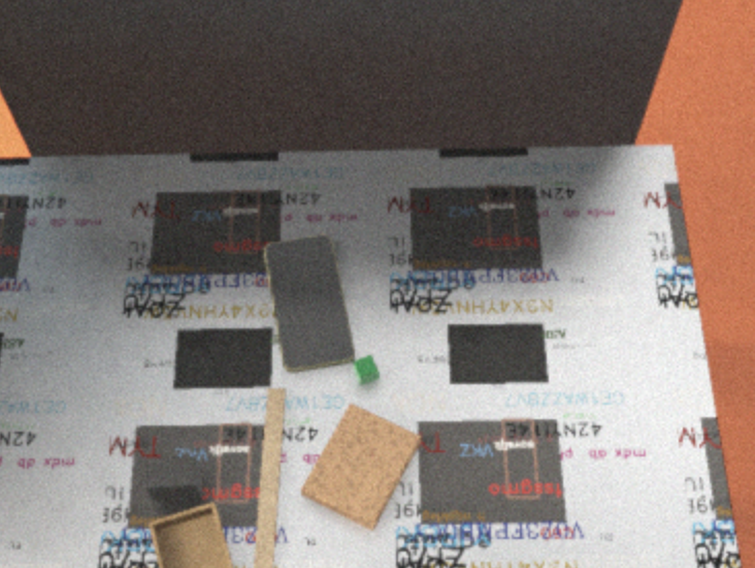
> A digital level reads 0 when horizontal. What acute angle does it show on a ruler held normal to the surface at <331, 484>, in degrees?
90
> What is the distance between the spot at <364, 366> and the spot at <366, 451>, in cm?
8.6
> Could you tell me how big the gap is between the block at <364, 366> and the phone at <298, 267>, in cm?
0.7
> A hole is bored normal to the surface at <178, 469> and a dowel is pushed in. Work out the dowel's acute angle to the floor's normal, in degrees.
0
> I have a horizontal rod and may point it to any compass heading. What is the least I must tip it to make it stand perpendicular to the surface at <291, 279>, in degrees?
90
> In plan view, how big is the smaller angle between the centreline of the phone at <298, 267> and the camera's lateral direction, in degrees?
79
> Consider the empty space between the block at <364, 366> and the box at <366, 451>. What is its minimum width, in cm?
2.6
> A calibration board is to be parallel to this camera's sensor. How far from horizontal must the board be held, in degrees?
30
